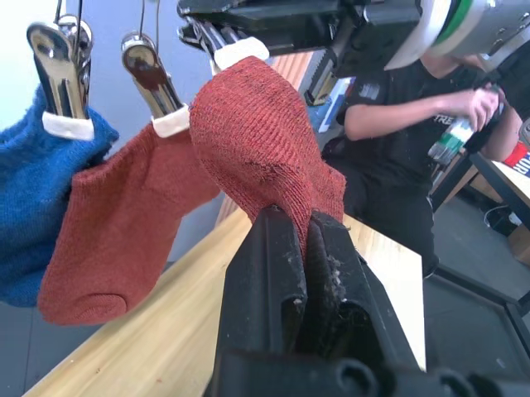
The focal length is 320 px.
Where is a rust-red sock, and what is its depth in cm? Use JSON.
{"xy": [252, 136], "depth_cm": 8.8}
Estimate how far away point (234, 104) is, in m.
0.093
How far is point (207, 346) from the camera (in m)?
0.296
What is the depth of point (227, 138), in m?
0.092
